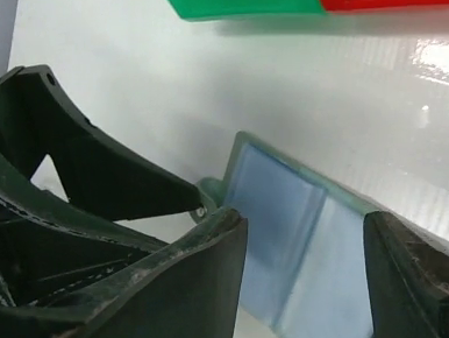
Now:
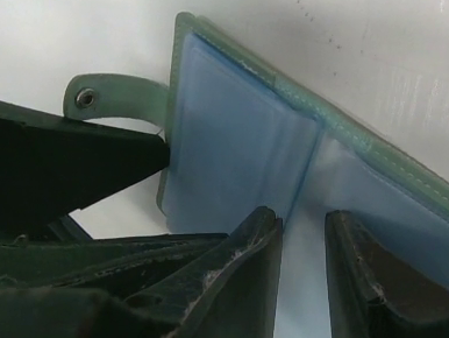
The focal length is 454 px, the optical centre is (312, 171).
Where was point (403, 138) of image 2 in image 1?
[386, 205]
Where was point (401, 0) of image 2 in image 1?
[392, 132]
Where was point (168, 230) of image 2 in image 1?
hidden
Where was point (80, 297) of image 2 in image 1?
on the gripper
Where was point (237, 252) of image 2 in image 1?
on the gripper
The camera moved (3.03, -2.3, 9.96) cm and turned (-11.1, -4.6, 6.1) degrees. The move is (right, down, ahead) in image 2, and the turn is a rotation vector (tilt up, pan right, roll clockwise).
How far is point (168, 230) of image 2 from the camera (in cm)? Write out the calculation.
In image 1: hidden, so can't triangulate
Depth ≈ 23.3 cm
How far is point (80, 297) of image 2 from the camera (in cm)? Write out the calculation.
In image 1: it moves with the camera, so can't triangulate
Depth ≈ 3.2 cm
